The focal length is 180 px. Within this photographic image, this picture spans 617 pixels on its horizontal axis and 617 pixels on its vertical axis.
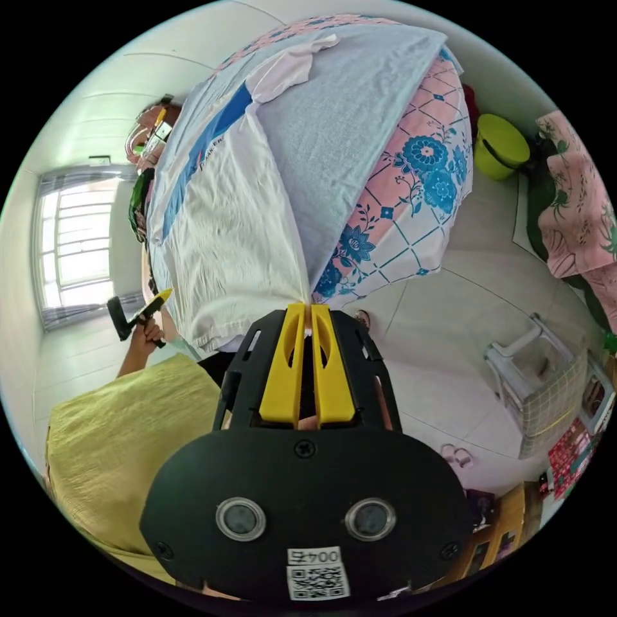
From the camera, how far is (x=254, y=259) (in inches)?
12.24

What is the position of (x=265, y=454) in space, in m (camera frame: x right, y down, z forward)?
(-0.012, 0.042, 0.043)

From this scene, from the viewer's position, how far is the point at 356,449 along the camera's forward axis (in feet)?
0.144

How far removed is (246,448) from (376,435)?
4.1cm

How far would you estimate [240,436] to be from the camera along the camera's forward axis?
0.155 ft

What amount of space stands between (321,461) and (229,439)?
0.029 meters

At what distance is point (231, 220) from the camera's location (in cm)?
32.6

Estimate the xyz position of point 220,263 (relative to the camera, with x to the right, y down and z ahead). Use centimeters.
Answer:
(-19.4, -11.1, 37.0)

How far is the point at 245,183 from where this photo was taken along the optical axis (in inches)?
10.92

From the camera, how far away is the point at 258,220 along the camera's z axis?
0.941ft

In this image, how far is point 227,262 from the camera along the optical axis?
0.357 m

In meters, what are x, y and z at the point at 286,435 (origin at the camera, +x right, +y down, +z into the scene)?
(-0.006, 0.038, 0.048)

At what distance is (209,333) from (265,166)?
0.432 m

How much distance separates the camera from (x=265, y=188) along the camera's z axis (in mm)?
259

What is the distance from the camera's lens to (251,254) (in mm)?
313
